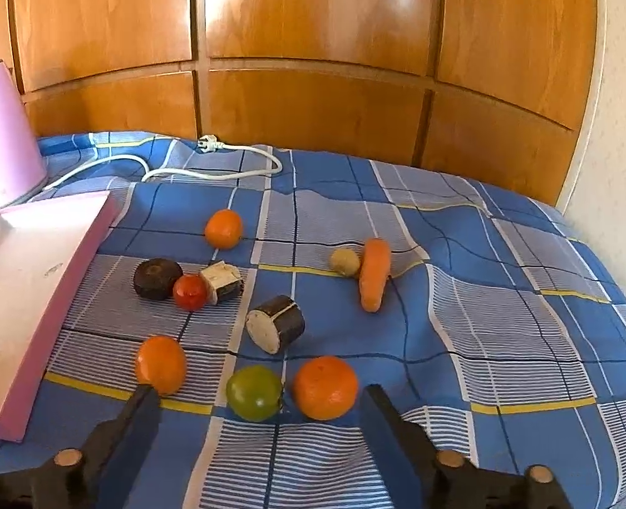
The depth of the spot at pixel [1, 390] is 15.2 cm.
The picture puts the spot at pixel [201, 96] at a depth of 51.2 cm.
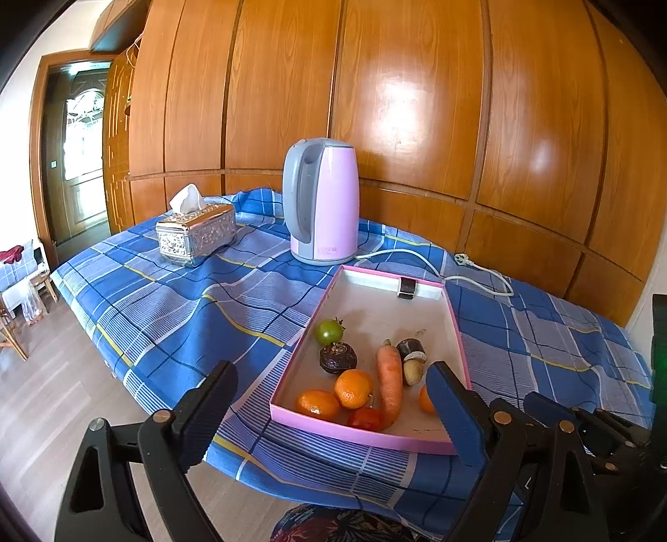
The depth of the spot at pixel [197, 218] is 46.0 cm.
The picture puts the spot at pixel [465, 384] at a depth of 23.2 cm.
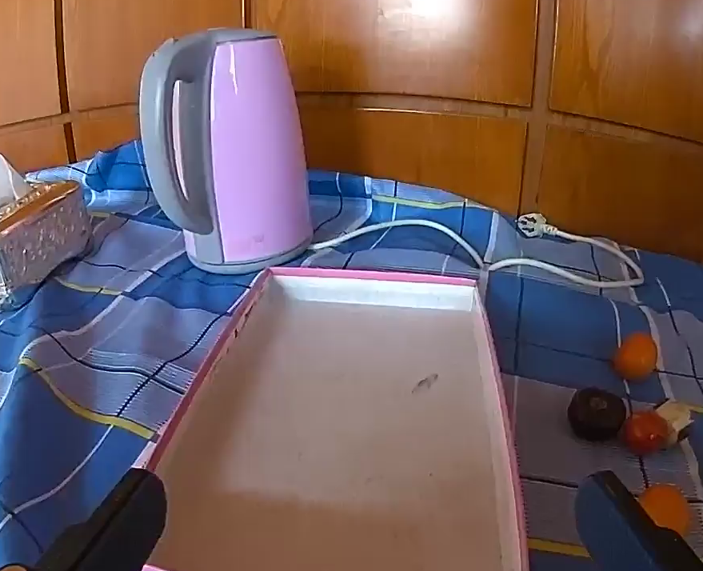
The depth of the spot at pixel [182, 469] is 25.0 cm.
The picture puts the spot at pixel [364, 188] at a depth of 63.2 cm.
